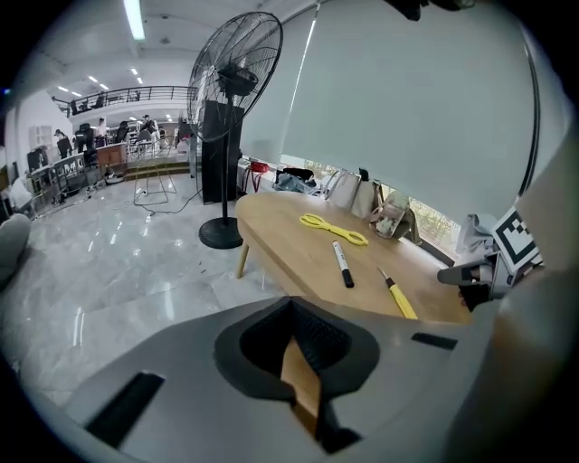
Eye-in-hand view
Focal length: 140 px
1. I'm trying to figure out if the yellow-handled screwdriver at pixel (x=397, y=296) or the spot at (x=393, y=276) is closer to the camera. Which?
The yellow-handled screwdriver at pixel (x=397, y=296)
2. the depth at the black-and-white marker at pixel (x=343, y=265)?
Around 27.9cm
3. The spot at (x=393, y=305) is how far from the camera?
Around 21.3cm
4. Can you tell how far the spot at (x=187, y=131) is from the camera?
Around 235.9cm
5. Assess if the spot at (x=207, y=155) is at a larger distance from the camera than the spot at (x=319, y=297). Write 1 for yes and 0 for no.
1
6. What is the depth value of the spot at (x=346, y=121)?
Around 72.1cm
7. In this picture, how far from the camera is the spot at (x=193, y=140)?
Around 183.2cm
